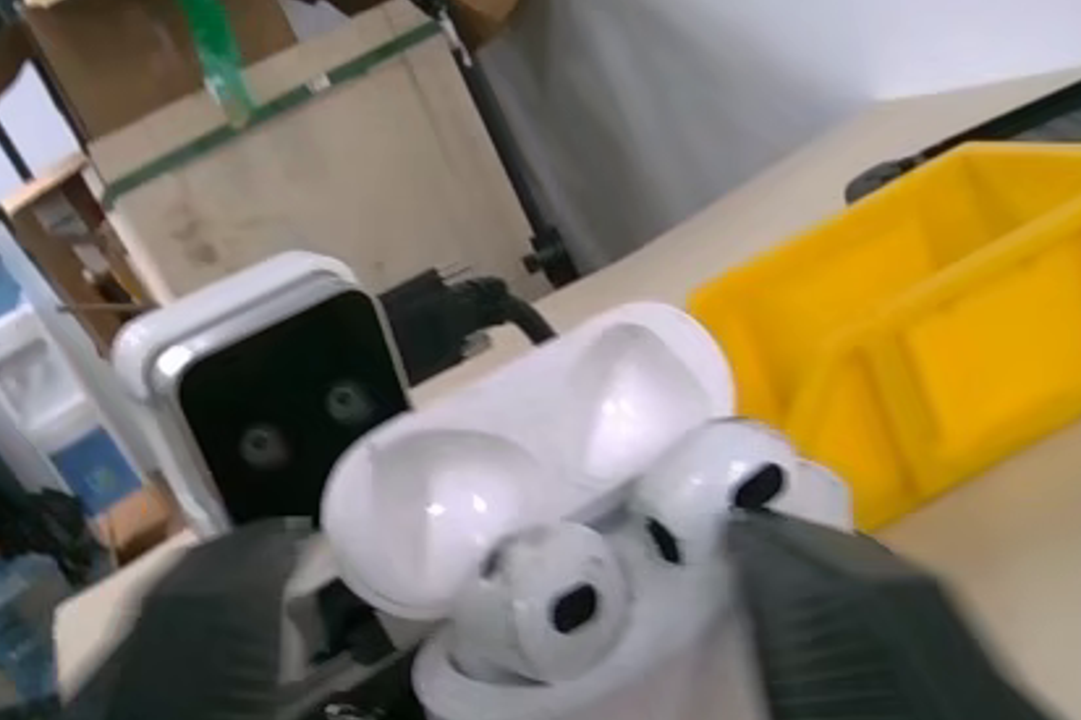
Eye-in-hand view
<question>please estimate depth for the earbud near x=548, y=600</question>
<answer>100 millimeters</answer>
<question>Tell me the width of the earbud near x=548, y=600 in the real world.</question>
<answer>18 millimeters</answer>
